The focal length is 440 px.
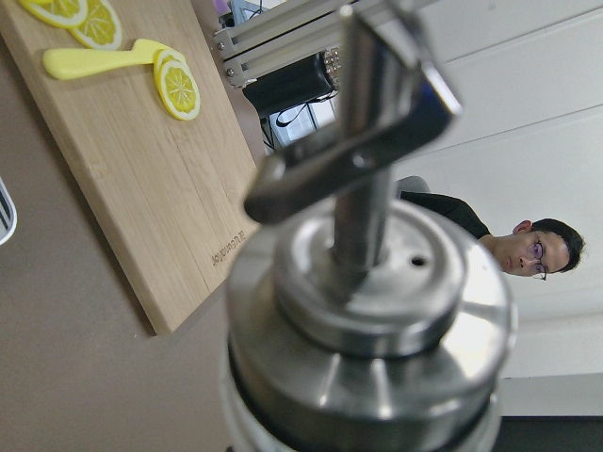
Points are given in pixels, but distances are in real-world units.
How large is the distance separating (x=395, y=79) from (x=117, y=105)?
32.7cm

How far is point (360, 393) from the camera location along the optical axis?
0.337 ft

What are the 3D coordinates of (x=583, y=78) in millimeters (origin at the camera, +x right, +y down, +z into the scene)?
(1306, -680, 2016)

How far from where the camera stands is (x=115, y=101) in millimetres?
359

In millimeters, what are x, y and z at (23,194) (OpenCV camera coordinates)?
(-186, -20, 290)

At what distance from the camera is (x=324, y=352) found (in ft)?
0.359

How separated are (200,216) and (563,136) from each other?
222.5 centimetres

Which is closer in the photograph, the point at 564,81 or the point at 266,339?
the point at 266,339

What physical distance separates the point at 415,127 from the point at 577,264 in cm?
158.9

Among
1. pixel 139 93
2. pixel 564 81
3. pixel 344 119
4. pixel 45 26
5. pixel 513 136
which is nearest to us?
pixel 344 119

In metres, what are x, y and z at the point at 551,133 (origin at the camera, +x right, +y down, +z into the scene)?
(1.224, -0.450, 2.138)

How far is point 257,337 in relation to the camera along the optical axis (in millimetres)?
114

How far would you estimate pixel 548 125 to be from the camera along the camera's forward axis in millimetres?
2133

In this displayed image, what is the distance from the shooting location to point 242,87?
564mm

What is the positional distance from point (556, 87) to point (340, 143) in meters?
2.392

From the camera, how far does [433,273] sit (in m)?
0.115

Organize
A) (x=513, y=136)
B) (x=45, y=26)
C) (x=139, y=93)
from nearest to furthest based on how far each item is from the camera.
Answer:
1. (x=45, y=26)
2. (x=139, y=93)
3. (x=513, y=136)

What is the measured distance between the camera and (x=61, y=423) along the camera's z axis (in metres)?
0.280

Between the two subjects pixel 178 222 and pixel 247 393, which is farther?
pixel 178 222

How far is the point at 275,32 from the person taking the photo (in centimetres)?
51.3

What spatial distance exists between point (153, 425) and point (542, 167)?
2.327 meters

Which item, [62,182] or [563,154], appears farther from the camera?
[563,154]

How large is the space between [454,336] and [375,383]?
0.024m
